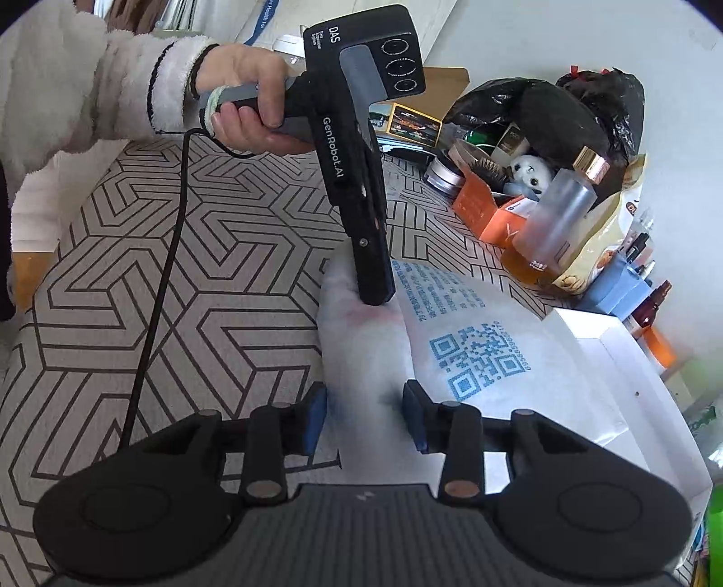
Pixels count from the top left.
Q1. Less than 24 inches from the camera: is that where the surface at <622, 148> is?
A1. Yes

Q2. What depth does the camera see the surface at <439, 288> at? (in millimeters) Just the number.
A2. 223

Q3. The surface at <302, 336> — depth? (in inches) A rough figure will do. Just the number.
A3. 8

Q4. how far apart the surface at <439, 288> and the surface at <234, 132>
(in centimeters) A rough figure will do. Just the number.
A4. 19

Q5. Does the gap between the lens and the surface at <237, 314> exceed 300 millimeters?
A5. No

